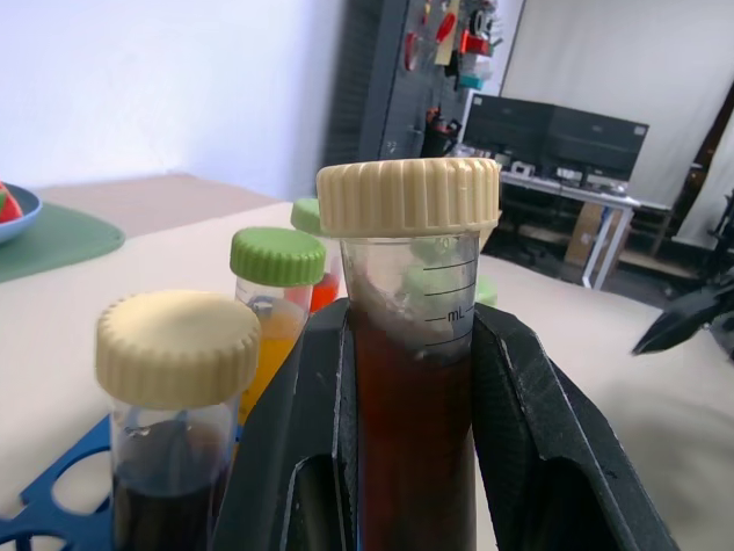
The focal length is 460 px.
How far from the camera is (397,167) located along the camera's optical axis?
7.3 cm

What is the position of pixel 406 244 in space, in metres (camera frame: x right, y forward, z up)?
(0.007, 0.076, 0.005)

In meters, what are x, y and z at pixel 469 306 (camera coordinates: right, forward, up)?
(0.018, 0.082, -0.006)

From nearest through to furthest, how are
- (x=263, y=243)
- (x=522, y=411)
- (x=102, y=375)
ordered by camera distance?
(x=522, y=411) → (x=102, y=375) → (x=263, y=243)

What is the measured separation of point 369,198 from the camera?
0.245 ft

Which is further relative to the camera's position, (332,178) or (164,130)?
(164,130)

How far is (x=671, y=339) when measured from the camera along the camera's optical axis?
24.2 cm

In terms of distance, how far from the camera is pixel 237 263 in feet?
0.546

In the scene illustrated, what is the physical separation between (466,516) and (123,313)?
0.285 feet

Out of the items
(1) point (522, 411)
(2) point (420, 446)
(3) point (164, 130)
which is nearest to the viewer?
(1) point (522, 411)

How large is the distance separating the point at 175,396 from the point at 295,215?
0.478 ft

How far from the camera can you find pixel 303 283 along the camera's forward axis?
0.173 m

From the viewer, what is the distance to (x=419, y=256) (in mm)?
76

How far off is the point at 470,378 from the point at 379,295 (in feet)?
0.075

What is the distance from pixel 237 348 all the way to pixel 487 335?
0.188 ft

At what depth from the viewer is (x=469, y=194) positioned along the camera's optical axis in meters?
0.075

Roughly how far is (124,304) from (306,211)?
0.426ft

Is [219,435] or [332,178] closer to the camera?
[332,178]

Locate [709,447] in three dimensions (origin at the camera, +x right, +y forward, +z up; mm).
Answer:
(232, 305, -117)

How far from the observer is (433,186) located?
0.238 feet

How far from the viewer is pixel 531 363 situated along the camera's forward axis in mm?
69

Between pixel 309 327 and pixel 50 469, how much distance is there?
124mm

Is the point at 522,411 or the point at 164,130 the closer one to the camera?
the point at 522,411
